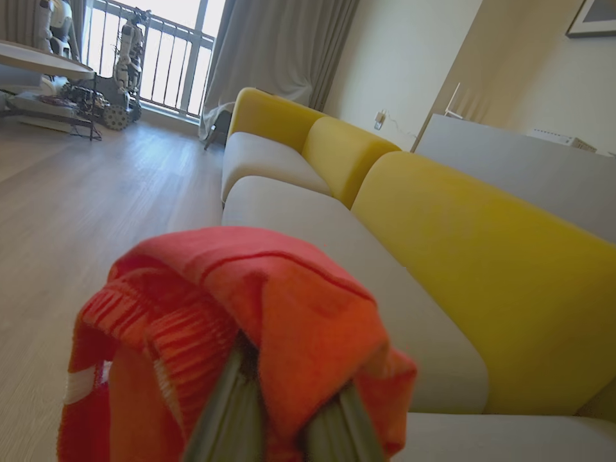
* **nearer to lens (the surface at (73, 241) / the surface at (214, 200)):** The surface at (73, 241)
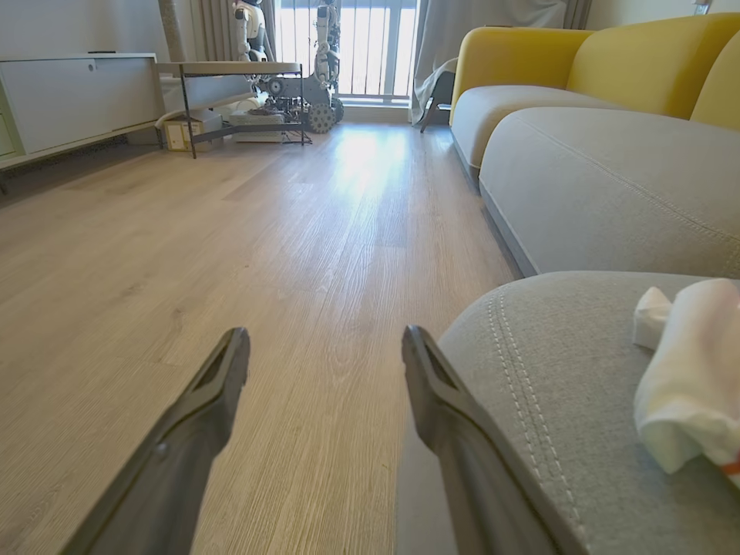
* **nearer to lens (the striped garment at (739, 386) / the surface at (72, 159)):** The striped garment at (739, 386)
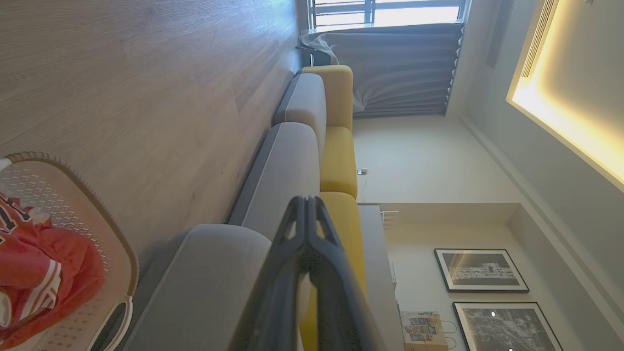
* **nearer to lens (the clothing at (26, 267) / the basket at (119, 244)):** The clothing
